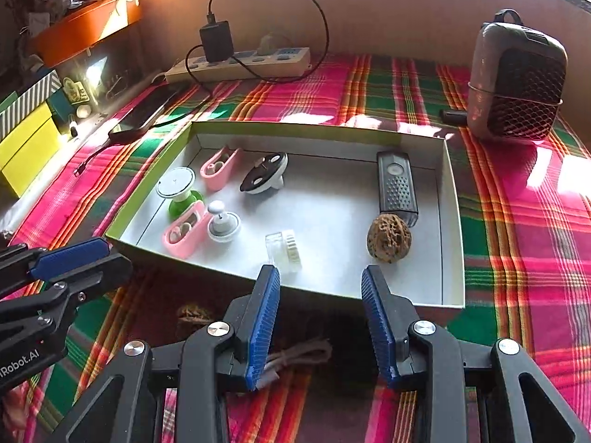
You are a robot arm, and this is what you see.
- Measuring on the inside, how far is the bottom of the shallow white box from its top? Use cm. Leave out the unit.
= 3.1
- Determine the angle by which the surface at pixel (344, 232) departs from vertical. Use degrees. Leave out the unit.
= 90
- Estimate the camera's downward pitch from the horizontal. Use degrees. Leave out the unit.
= 51
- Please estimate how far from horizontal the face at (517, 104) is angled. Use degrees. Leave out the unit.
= 88
